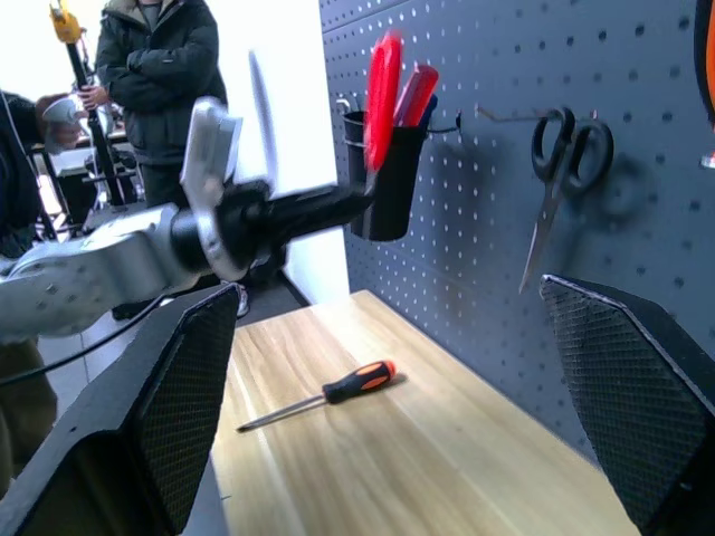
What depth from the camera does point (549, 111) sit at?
30.0cm

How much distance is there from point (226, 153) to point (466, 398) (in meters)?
0.347

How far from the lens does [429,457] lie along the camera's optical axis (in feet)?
1.302

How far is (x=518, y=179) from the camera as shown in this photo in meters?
0.369

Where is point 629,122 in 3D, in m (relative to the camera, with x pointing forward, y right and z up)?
(0.275, 0.178, 0.091)

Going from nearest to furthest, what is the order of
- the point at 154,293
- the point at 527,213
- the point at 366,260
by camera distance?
the point at 154,293 < the point at 527,213 < the point at 366,260

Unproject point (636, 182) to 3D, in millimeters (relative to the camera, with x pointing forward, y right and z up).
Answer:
(280, 185, 53)

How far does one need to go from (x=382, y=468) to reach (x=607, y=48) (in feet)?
1.200

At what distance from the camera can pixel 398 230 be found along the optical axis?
1.448 feet

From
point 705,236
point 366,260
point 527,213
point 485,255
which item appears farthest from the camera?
point 366,260

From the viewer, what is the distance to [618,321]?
0.250 ft

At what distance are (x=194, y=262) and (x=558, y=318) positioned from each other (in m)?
0.256

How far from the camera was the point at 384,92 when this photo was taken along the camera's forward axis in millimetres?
343

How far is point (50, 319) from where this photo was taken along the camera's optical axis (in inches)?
11.59

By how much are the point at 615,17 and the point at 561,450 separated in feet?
1.123

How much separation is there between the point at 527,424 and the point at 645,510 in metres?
0.390

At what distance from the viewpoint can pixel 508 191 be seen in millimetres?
384

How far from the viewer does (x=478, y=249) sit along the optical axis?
17.62 inches

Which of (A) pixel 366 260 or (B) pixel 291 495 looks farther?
(A) pixel 366 260

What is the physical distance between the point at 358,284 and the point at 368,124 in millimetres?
443

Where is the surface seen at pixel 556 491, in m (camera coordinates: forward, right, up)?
(0.350, 0.168, -0.184)

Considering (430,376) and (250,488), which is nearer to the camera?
(250,488)

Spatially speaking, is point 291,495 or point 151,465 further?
point 291,495
